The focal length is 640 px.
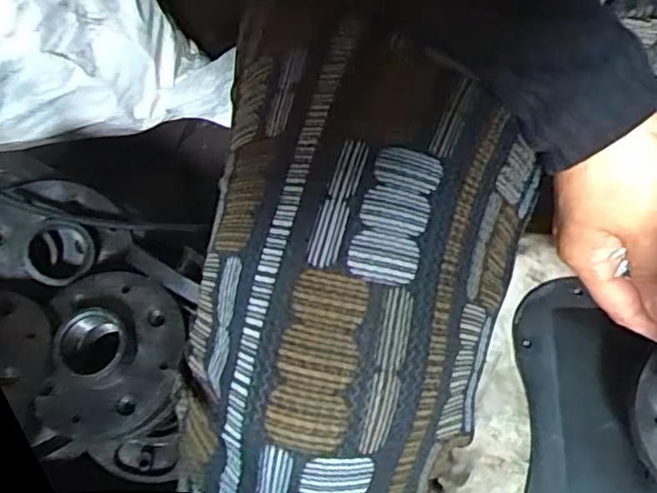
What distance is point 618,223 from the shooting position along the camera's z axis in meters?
0.29

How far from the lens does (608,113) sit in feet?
0.90

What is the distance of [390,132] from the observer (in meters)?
0.27

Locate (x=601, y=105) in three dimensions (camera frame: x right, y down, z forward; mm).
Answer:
(118, -61, 276)

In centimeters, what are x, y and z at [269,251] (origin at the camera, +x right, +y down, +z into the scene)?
(-2.3, 0.2, 24.7)

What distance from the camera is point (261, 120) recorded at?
0.958ft

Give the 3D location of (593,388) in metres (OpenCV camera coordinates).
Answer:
(0.161, 0.086, 0.389)

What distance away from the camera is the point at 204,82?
71.6cm

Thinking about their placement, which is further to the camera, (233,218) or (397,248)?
(233,218)

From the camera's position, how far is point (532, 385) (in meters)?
0.40

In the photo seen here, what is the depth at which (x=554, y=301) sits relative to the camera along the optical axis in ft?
1.36

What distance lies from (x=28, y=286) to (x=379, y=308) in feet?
0.89

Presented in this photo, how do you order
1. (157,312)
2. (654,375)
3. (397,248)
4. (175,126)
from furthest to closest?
(175,126) → (157,312) → (654,375) → (397,248)

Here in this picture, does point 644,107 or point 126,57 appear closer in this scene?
point 644,107

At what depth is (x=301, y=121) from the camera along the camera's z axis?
0.908 ft

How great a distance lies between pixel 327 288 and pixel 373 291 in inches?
0.67

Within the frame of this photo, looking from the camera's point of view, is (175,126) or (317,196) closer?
(317,196)

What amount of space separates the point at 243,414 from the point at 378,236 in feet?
0.27

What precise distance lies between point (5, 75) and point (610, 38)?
55.2cm

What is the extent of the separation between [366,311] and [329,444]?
48mm

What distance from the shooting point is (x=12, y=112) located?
646 millimetres

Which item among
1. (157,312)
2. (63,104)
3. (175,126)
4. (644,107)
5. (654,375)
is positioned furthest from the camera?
(175,126)

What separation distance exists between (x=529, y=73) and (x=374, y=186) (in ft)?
0.32
